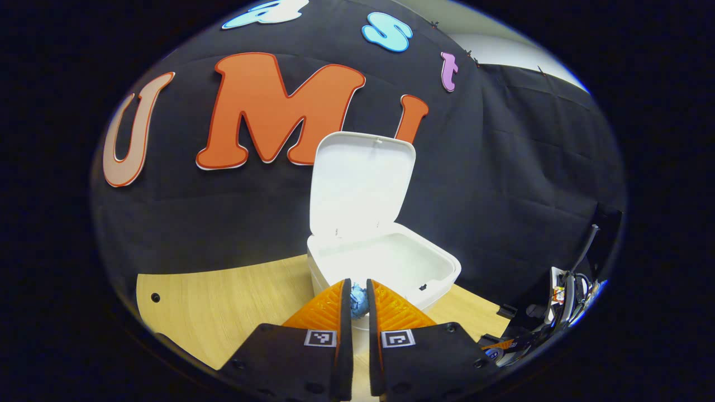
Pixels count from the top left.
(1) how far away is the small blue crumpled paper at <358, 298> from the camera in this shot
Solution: 116 mm
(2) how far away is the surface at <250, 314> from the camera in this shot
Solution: 316 mm
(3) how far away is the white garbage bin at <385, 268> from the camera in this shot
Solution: 416 mm
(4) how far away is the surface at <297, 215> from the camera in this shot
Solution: 512 mm
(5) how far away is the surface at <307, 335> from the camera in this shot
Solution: 59 mm
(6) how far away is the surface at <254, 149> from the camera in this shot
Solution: 342 mm
